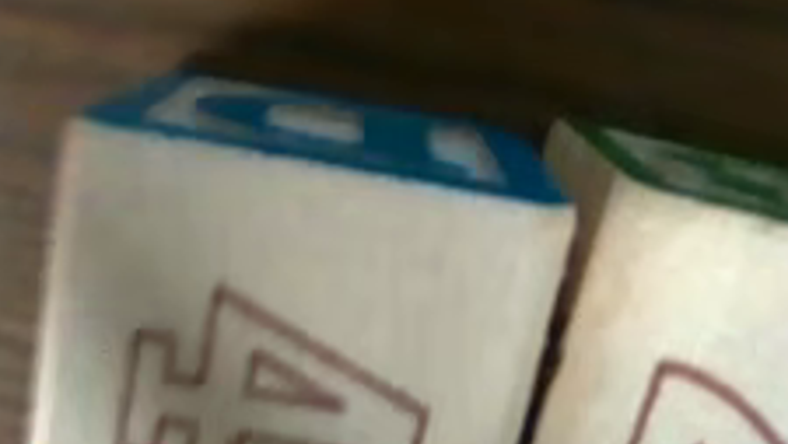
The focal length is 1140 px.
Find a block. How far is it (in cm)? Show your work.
Location: (309, 246)
Edge pixels: (45, 315), (527, 404)
Size in the image = sqrt((527 - 45)^2 + (404 - 315)^2) = 490 px
Physical size ≈ 2.9 cm
Distance = focal length * physical size / size in the image = 1140 * 2.9 / 490 = 6.7 cm
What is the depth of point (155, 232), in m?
0.065
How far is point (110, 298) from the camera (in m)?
0.067
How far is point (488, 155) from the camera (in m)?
0.077
